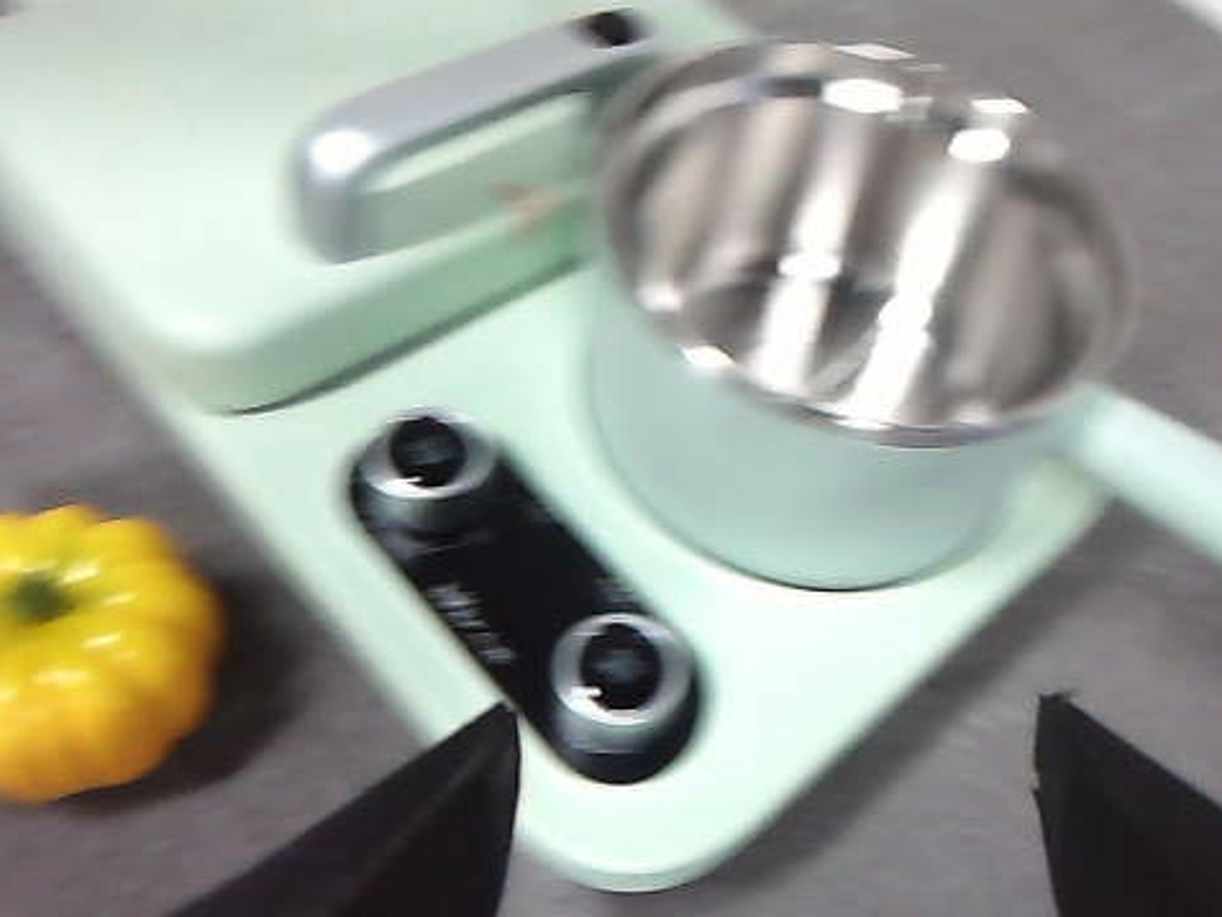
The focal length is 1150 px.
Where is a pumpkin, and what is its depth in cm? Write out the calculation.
Pixel: (65, 646)
Edges: (80, 505), (80, 792)
Size in the image = 792 − 505 = 287 px
True size ≈ 7.9 cm
Distance from the camera = focal length × true size ÷ size in the image = 1150 × 7.9 ÷ 287 = 31.7 cm
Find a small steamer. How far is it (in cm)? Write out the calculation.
Pixel: (846, 336)
Edges: (970, 550), (980, 94)
Size in the image = √((980 − 970)² + (550 − 94)²) = 456 px
True size ≈ 14.3 cm
Distance from the camera = focal length × true size ÷ size in the image = 1150 × 14.3 ÷ 456 = 36.1 cm
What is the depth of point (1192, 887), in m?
0.08
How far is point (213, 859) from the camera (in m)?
0.33
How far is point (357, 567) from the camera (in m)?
0.33
